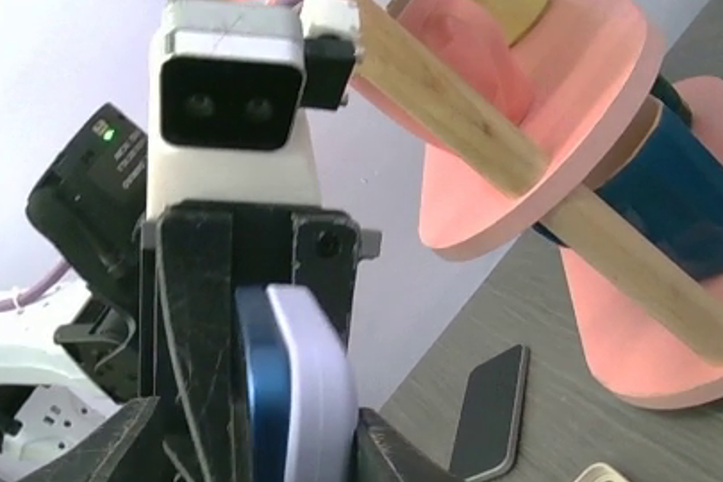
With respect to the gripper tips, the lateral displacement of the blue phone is 0.3 cm to the right.
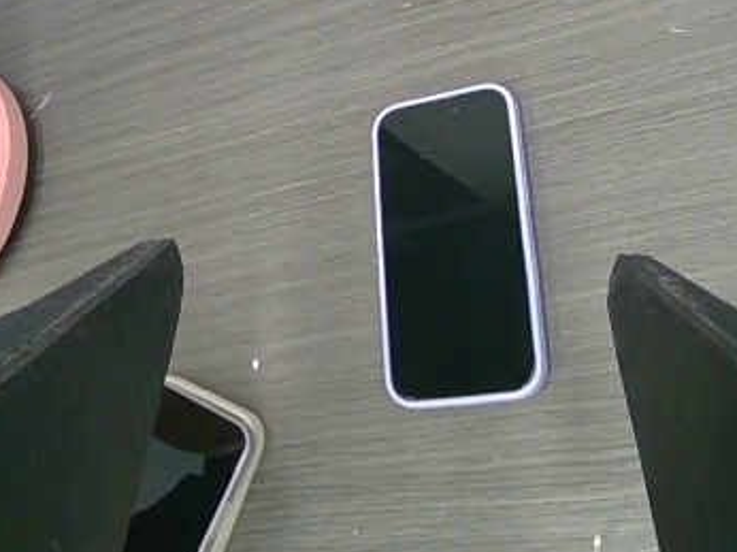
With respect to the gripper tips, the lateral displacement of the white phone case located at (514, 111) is 5.4 cm to the right.
